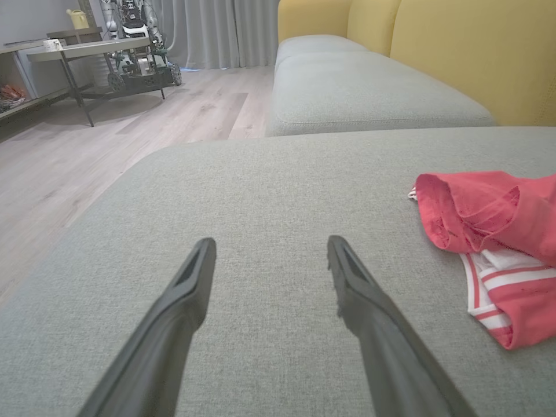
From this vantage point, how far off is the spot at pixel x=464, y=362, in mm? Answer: around 181 mm
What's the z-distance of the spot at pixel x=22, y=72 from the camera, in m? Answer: around 1.819 m
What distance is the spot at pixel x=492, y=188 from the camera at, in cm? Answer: around 25.3 cm
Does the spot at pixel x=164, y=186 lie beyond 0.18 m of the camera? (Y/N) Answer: Y
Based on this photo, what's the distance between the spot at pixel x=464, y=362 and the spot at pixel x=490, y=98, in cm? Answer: around 81.1 cm
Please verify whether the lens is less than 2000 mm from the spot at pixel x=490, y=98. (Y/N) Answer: Y
